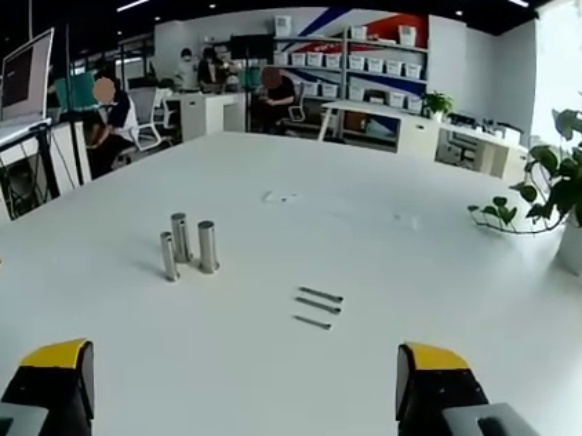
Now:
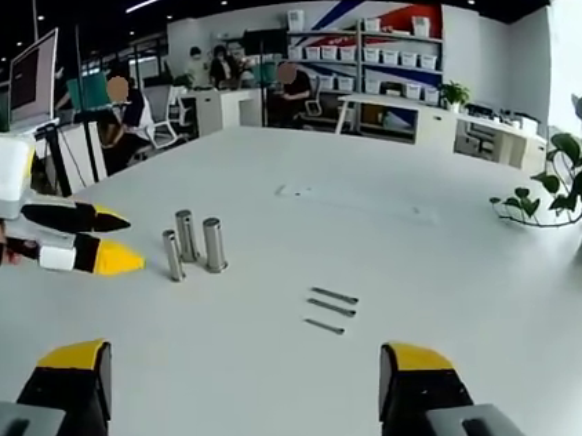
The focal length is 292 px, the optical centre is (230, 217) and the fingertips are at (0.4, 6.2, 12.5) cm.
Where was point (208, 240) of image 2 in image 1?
[202, 242]
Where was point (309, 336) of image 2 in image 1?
[297, 333]
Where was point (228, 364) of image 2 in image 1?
[223, 358]
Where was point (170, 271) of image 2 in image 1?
[165, 271]
